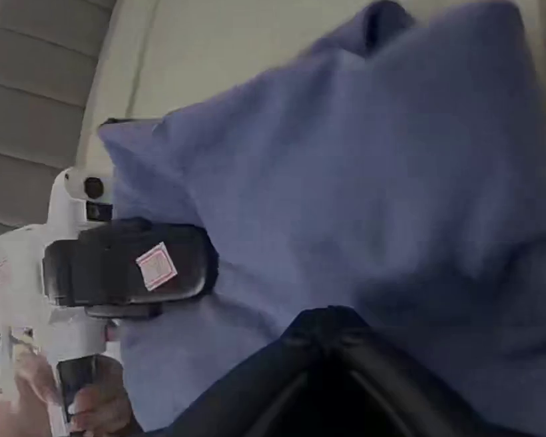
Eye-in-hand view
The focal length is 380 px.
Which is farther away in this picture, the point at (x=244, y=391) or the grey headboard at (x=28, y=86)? the grey headboard at (x=28, y=86)
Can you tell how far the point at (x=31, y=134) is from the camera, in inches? 32.3 in
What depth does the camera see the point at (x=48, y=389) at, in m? 0.241 m
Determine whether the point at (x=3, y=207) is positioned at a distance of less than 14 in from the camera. no
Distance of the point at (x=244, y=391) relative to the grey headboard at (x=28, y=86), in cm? 103.0 cm
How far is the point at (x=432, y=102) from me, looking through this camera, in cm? 9.7 cm
